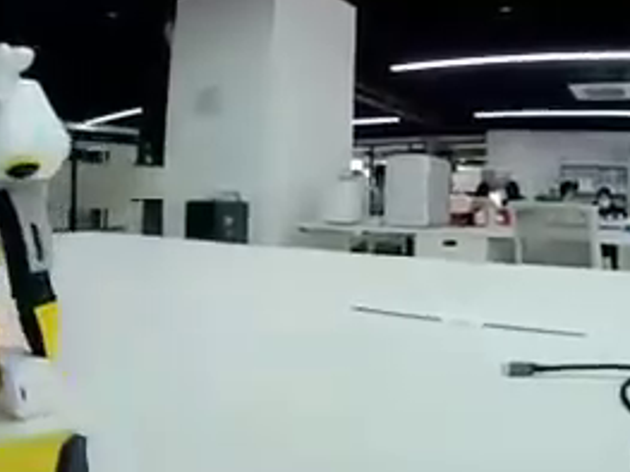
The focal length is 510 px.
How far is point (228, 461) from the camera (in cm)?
24.7
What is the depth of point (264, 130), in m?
3.36
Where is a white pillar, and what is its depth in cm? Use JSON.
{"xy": [264, 44], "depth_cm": 334.9}
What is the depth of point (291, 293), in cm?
76.7
